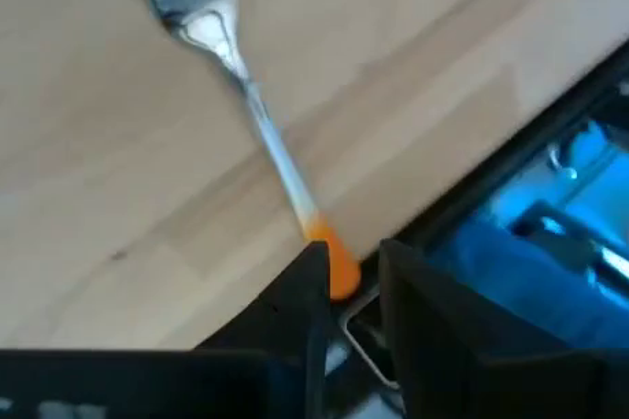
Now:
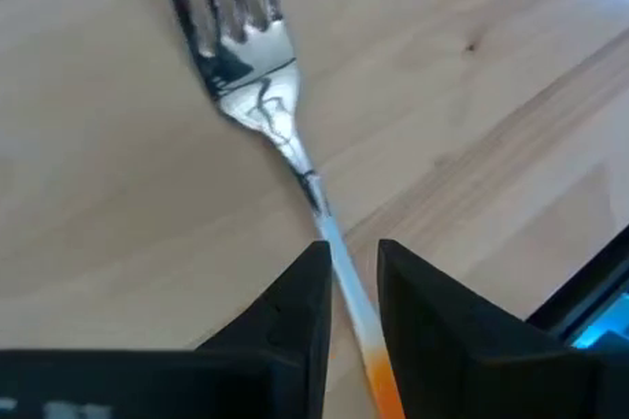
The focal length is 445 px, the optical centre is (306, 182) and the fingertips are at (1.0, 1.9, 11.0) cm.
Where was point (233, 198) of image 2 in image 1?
[183, 106]
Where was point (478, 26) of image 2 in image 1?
out of view
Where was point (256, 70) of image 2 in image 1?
out of view
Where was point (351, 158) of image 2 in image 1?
[286, 67]
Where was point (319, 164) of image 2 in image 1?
[258, 75]
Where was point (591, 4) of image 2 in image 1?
out of view
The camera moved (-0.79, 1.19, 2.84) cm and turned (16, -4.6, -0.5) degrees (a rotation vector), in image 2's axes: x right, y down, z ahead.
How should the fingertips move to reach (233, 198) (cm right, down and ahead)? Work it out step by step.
Match in image 1: (183, 106)
Lens distortion: small
With the camera's turn undone = (183, 106) rotated by (-16, 4.6, 0.5) degrees = (222, 231)
Shift in y = 231 − 198 = 33 px
Pixels from centre = 231 − 182 = 49 px
Depth = (focal length × move down − pixels from centre × move ahead) / shift = (445 × 1.19 − 49 × 2.84) / 33 = (529.55 − 139.16) / 33 = 390.39 / 33 = 11.8 cm
Right of the camera = (x − centre x) × depth / focal length = (233 − 306) × 11.8 / 445 = -1.9 cm
Down from the camera = (y − centre y) × depth / focal length = (198 − 182) × 11.8 / 445 = 0.4 cm
Offset = (right, down, depth) − fingertips = (-1.9, 0.4, 11.8) − (1.0, 1.9, 11.0) = (-2.9, -1.5, 0.8) cm
If I closed now, would that point be between the fingertips? maybe
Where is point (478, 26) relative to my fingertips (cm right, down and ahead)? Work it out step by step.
Match in image 1: out of view, so can't triangulate
Estimated depth ≈ 14.7 cm
Right of the camera = (x − centre x) × depth / focal length = (478 − 306) × 14.7 / 445 = 5.7 cm
Down from the camera = (y − centre y) × depth / focal length = (26 − 182) × 14.7 / 445 = -5.2 cm
Offset = (right, down, depth) − fingertips = (5.7, -5.2, 14.7) − (1.0, 1.9, 11.0) = (4.7, -7.1, 3.7) cm
If I closed now, would that point be between the fingertips? no
